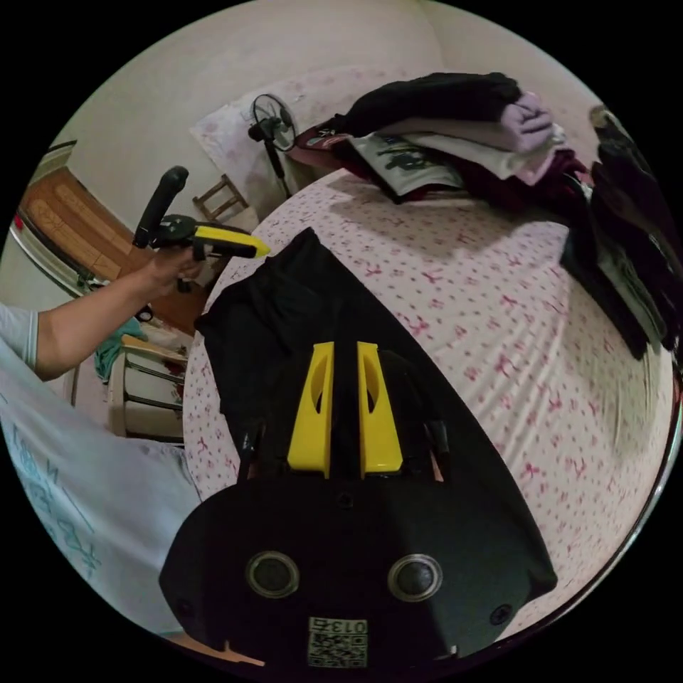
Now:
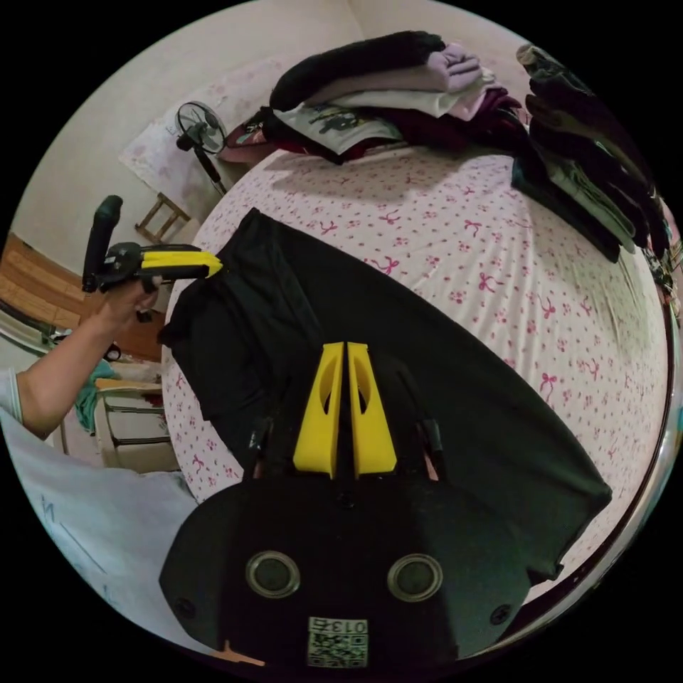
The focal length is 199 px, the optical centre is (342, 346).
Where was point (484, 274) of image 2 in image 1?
[504, 357]
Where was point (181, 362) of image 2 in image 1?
[210, 353]
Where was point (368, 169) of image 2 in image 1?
[424, 215]
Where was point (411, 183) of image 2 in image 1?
[462, 242]
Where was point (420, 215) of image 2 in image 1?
[462, 280]
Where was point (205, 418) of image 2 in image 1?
[220, 411]
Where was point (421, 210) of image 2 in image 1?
[464, 274]
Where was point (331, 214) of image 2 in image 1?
[379, 257]
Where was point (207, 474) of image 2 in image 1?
[208, 457]
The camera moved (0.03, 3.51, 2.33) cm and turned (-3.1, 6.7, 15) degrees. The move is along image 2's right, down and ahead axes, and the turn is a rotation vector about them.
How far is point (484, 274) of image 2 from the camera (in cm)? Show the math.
Match in image 1: (504, 357)
Lens distortion: too large to triangulate
Estimated depth ≈ 17.8 cm
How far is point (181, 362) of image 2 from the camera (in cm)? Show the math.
Match in image 1: (210, 353)
Lens distortion: too large to triangulate
Estimated depth ≈ 24.9 cm
